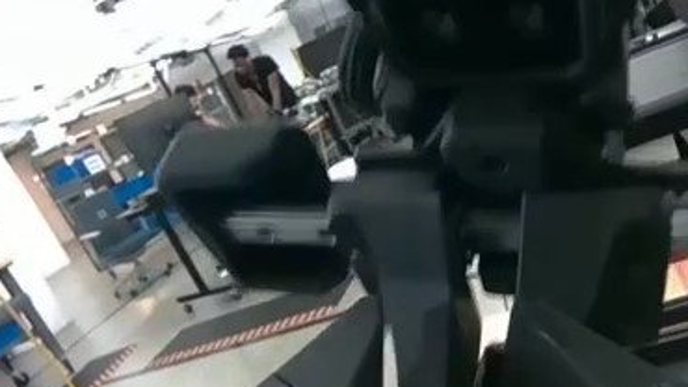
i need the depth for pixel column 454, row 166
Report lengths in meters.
Pixel column 454, row 166 sits about 0.142 m away.
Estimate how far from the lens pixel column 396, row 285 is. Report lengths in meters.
0.135 m, roughly.
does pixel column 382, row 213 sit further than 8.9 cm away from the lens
yes
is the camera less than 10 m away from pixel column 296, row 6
yes
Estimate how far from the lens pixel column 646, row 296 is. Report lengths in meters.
I'd say 0.129 m.
